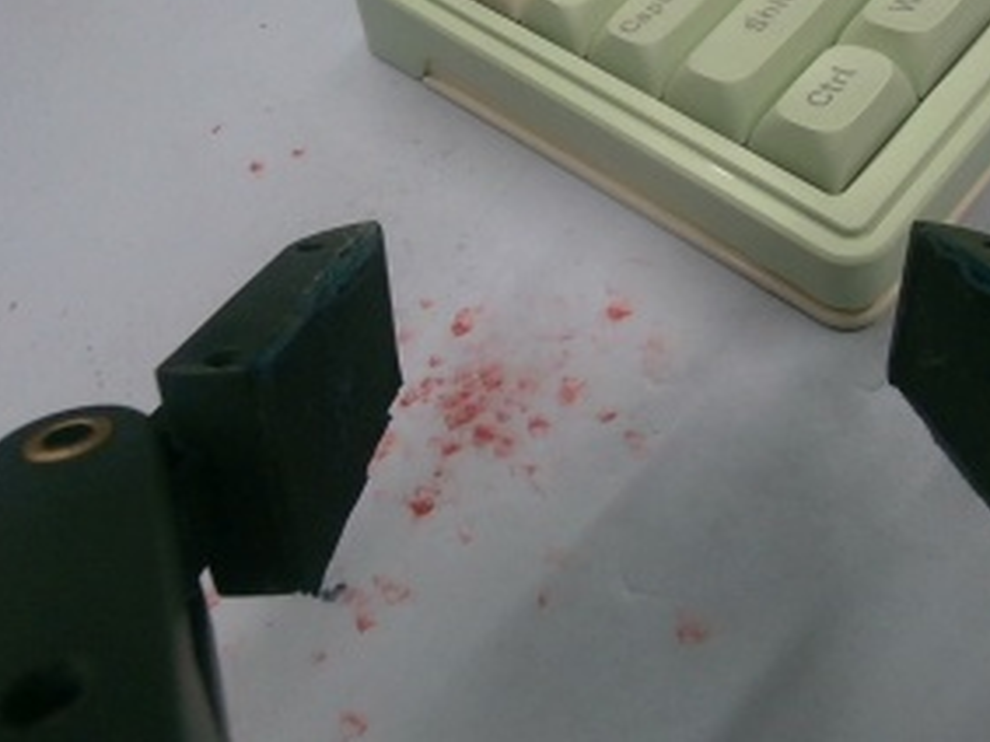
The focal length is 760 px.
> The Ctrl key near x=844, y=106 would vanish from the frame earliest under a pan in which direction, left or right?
Left.
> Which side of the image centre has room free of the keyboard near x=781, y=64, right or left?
Left.
